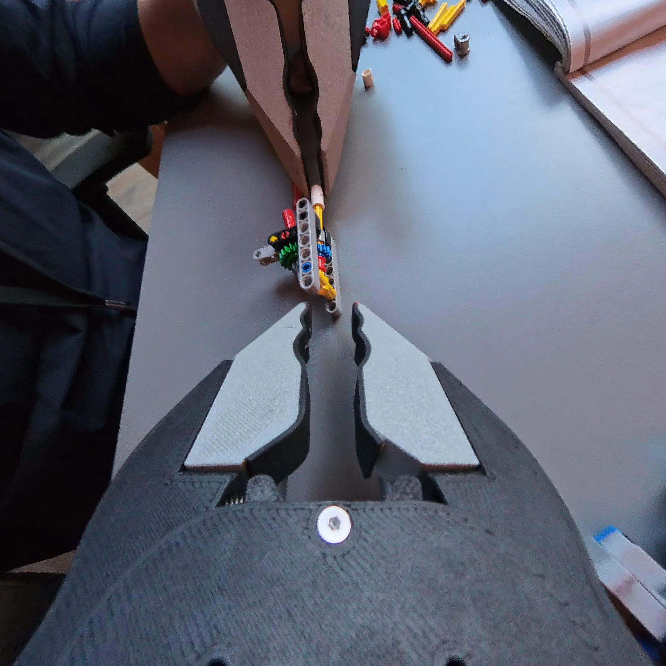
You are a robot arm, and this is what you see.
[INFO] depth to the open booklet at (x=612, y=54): 5.8 in
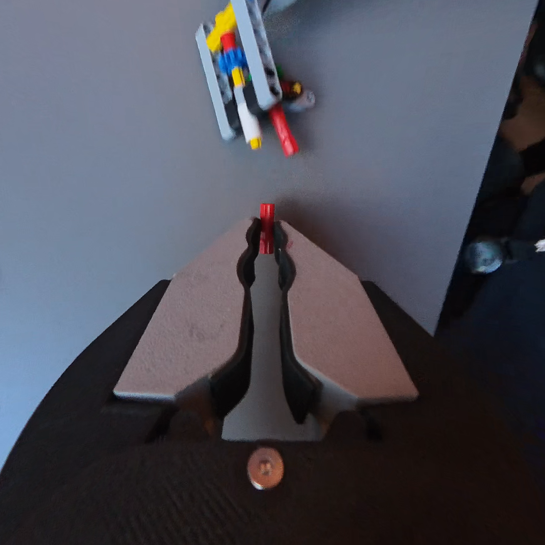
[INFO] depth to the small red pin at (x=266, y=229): 5.0 in
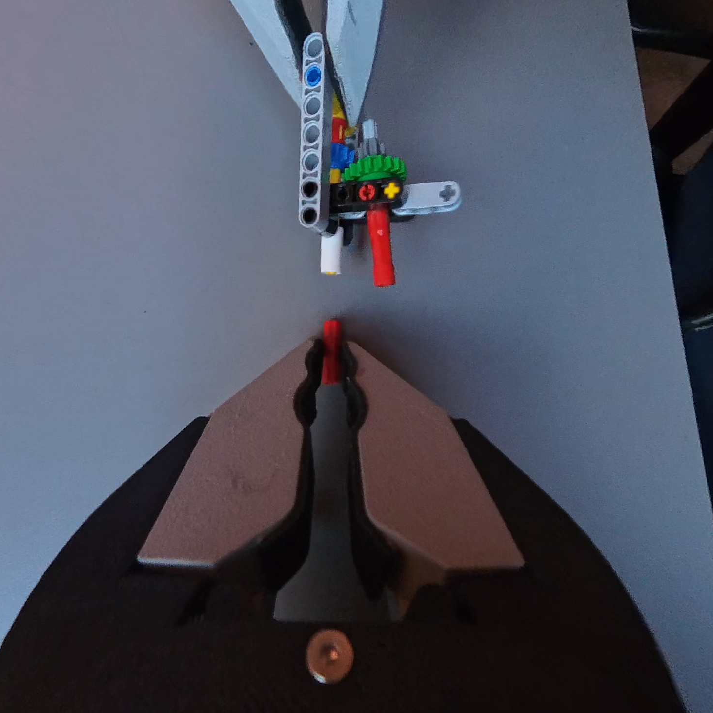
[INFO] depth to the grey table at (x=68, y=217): 5.8 in
